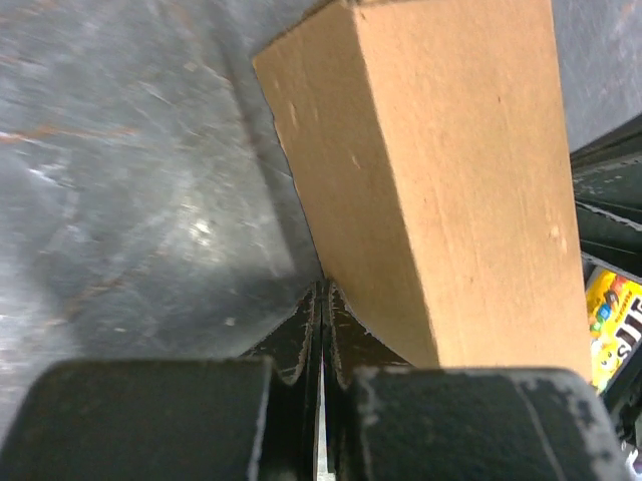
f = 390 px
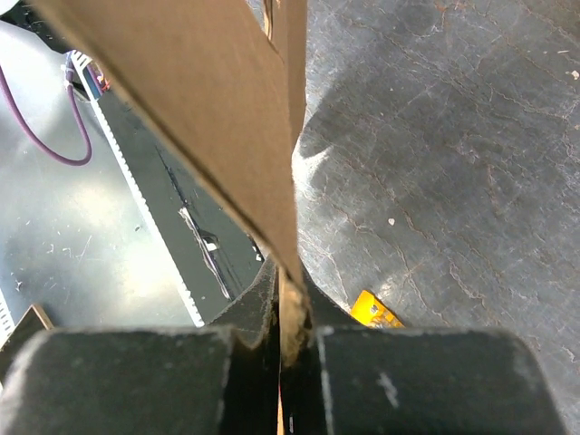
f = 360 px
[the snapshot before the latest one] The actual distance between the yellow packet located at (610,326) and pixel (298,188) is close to 9.8 in.
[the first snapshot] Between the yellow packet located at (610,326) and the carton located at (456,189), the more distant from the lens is the yellow packet.
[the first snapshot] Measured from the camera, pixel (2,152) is 3.8 in away.
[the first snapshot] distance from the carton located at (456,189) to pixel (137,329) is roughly 4.1 in
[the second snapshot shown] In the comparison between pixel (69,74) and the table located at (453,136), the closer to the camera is the table located at (453,136).
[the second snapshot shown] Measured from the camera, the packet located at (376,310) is 14.5 in away.
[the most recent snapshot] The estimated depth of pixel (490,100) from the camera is 13.1 in.
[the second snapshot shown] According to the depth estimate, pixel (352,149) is 15.0 in from the camera.
